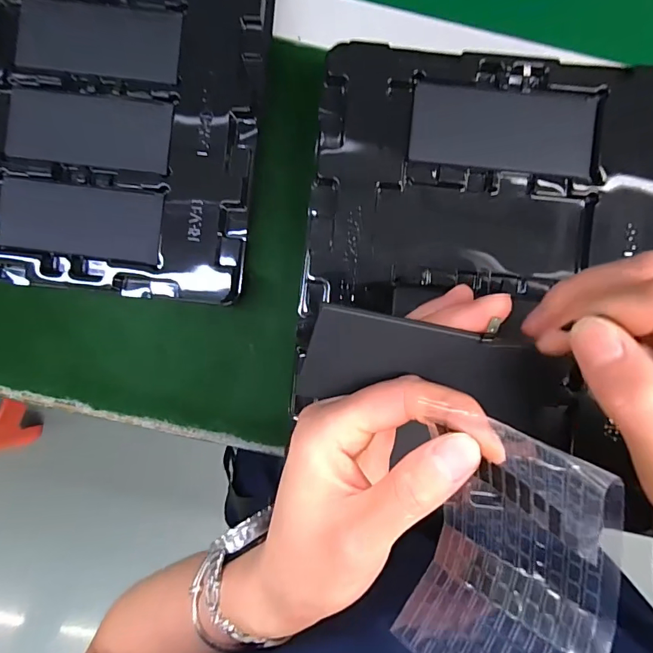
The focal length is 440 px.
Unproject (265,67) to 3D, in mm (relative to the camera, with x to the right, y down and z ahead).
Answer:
(-42, -180, 295)

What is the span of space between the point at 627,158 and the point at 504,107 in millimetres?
78

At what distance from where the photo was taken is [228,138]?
0.959 ft

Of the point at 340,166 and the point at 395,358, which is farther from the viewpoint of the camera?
the point at 340,166

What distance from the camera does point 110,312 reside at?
1.054ft

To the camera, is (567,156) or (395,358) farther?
(567,156)

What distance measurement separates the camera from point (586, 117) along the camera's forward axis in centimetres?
25.1

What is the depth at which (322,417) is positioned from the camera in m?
0.182

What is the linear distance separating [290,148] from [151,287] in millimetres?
138

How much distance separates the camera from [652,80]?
0.244 meters

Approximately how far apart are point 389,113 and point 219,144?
115 mm

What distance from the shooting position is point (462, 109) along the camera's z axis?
258 millimetres

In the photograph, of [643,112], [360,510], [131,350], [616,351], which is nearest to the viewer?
[616,351]

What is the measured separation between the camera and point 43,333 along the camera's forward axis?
0.323m

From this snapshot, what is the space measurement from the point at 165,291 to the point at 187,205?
62 millimetres

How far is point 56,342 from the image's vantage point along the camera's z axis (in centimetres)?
32.6

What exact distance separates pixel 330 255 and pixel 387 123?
8.7cm

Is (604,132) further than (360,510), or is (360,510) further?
(604,132)

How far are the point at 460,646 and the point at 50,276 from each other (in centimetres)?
31.3

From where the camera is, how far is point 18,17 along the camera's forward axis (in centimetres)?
29.1

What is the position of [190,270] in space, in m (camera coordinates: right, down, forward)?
(-0.092, -0.039, 0.301)

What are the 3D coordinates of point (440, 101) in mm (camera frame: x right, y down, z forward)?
(70, -138, 258)

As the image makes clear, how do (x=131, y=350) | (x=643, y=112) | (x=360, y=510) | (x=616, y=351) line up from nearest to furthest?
(x=616, y=351), (x=360, y=510), (x=643, y=112), (x=131, y=350)
